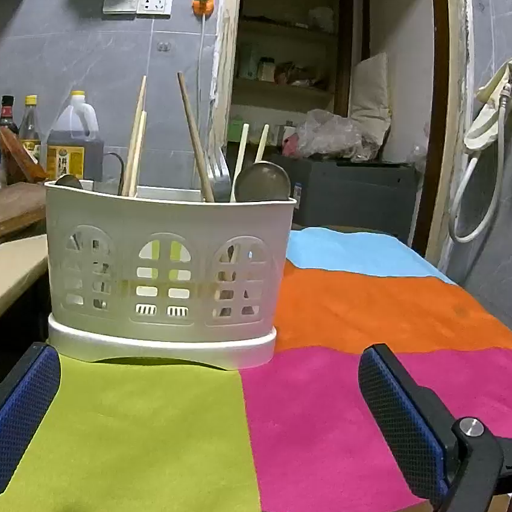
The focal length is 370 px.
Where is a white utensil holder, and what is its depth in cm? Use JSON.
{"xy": [161, 277], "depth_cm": 24.9}
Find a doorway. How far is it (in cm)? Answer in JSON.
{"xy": [369, 15], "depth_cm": 169.6}
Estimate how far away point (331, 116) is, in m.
1.416
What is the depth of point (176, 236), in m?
0.242
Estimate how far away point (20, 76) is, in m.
0.809
